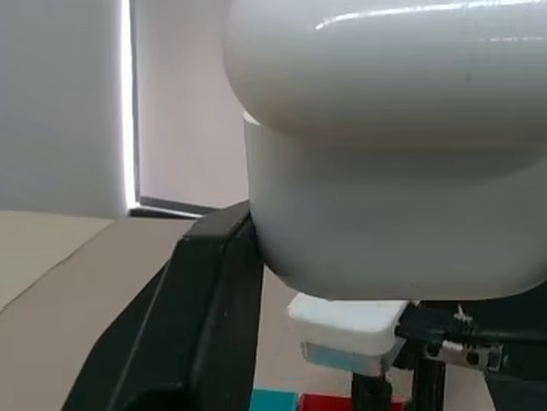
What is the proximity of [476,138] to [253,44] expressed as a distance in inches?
1.18

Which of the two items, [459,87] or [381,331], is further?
[381,331]

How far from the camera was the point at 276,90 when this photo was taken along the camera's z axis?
72 mm

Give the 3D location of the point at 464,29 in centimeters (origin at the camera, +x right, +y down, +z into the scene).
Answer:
(2.2, -2.0, 6.6)

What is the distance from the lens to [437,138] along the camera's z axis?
2.89 inches

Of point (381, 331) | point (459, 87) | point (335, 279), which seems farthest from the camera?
point (381, 331)

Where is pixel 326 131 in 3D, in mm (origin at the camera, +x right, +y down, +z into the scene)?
(7, -9, 75)

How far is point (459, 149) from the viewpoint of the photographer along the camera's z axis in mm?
77

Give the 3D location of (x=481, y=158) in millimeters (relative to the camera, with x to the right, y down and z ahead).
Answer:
(29, -6, 79)

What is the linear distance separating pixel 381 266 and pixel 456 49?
36 millimetres

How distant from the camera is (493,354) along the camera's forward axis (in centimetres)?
27.7

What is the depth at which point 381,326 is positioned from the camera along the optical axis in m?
0.280

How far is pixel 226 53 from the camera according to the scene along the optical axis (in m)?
0.076

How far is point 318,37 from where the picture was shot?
0.069m

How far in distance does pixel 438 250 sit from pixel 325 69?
35 mm

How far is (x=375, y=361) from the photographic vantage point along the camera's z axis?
0.290 meters

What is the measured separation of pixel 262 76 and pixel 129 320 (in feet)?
0.106

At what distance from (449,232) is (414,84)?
0.089 feet

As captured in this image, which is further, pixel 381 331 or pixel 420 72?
pixel 381 331

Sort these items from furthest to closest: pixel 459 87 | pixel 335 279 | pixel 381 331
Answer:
pixel 381 331 > pixel 335 279 > pixel 459 87

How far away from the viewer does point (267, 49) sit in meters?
0.071
